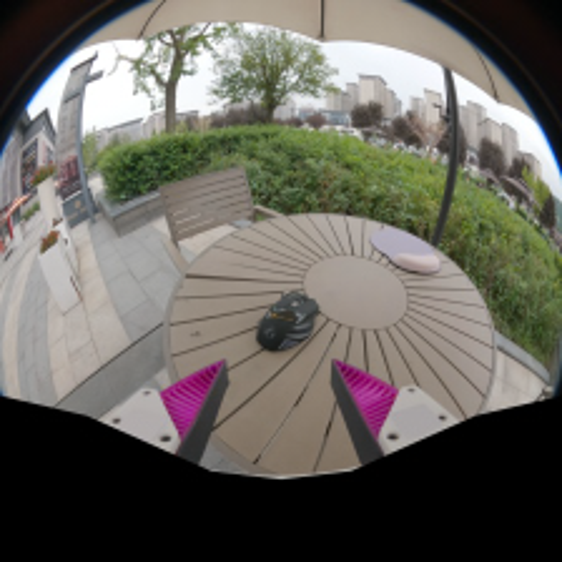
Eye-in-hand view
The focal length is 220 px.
Operator: Is the small black mouse narrow enough to fit between fingers with a 5cm opening?
Robot: Nope
Operator: Imagine the robot picked up the small black mouse and placed it at the green hedge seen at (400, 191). Would it have moved the object closer to the camera or farther from the camera?
Robot: farther
Operator: Compared with the small black mouse, which side is the green hedge on in the image, left or right?
Robot: right
